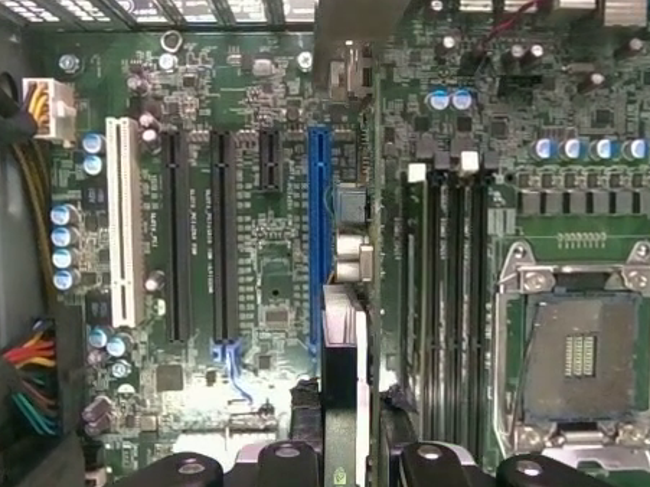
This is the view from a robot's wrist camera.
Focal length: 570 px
(1) Judging from the image, how far is the gpu at <349, 456> from the motherboard at <237, 239>?
Solution: Around 12.9 cm.
(2) Judging from the image, how far is pixel <64, 424> from the bare cpu socket at <575, 362>?
Solution: Around 21.8 cm.
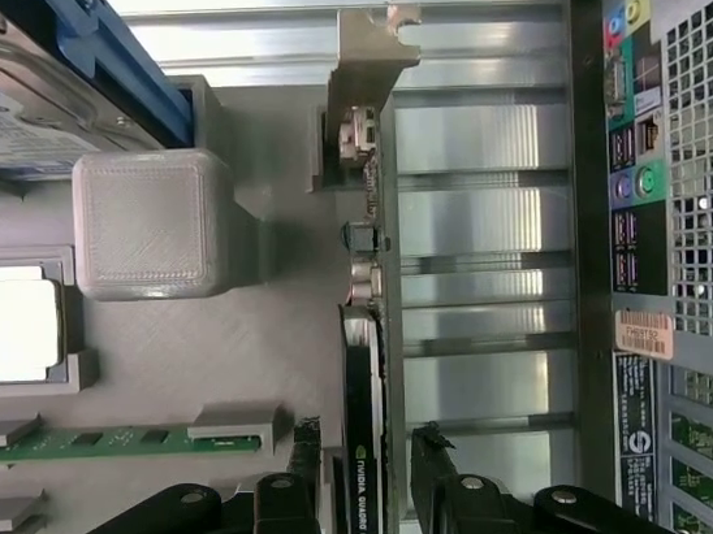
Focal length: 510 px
(3) Judging from the image, how far is the silver bracket at <366, 59> from pixel <489, 51>?
Solution: Around 15.1 cm.
(4) Judging from the image, how far is pixel <345, 515> from pixel <565, 74>?
Solution: Around 21.2 cm.
